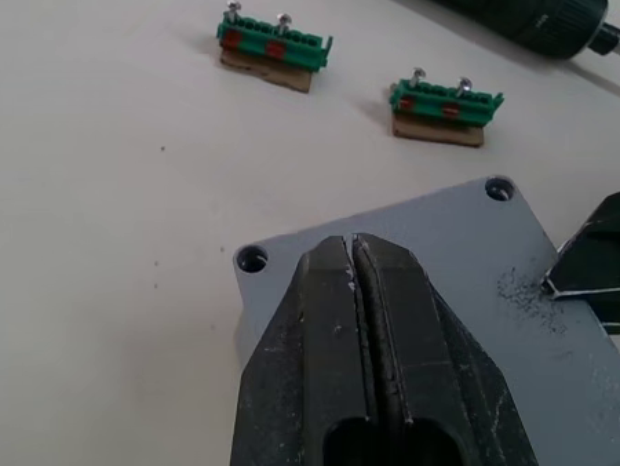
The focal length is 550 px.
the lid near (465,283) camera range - 12.7cm
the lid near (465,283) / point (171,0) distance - 20.1cm
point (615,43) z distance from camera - 26.7cm
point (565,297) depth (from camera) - 12.4cm
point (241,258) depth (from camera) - 13.4cm
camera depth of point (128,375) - 16.7cm
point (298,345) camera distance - 6.9cm
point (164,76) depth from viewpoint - 22.8cm
